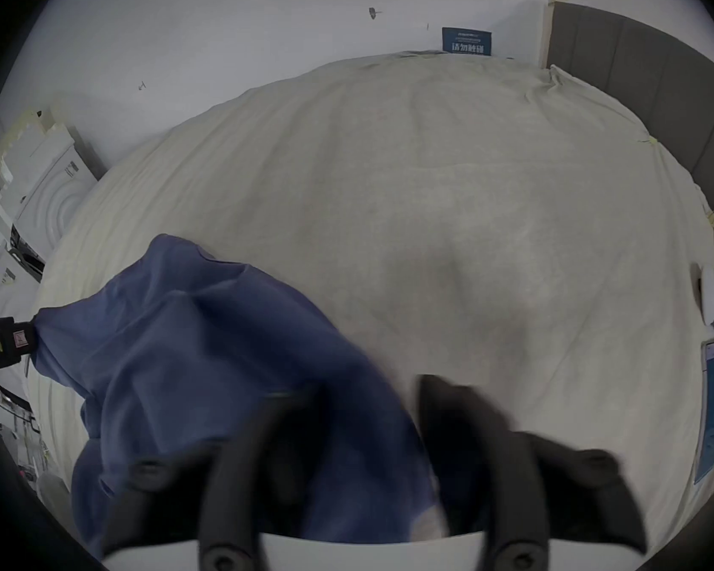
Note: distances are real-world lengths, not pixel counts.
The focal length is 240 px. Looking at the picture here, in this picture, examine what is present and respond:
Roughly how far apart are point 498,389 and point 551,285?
0.08 meters

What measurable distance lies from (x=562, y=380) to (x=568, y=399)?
0.042 ft

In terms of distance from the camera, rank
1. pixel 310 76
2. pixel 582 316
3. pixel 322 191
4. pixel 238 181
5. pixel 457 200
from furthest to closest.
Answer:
pixel 310 76
pixel 238 181
pixel 322 191
pixel 457 200
pixel 582 316

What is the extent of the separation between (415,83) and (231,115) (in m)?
0.41

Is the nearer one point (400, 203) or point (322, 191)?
point (400, 203)

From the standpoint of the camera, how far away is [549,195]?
0.15m

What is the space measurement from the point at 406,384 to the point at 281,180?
0.21 meters

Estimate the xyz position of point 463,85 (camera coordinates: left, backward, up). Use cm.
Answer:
(-17.8, -29.3, 34.4)

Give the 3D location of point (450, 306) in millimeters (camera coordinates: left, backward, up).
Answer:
(-55, -135, -12)

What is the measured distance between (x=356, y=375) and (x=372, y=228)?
0.337ft

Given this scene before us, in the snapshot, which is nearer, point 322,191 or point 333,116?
point 322,191

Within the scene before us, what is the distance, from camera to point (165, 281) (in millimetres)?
165

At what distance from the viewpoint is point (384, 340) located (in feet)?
0.44

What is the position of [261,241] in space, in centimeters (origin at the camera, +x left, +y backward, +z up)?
(7.9, -18.7, 3.6)

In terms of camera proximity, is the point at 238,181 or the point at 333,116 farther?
the point at 333,116

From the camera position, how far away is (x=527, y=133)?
0.20 meters

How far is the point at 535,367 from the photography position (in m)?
0.11

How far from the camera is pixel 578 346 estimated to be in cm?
10.3

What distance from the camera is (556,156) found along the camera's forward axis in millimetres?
176

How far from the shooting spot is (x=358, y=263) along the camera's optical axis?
0.16 m

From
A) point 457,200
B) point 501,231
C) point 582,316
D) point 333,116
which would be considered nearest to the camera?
point 582,316

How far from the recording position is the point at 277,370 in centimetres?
12.2

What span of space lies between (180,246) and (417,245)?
19.5 centimetres
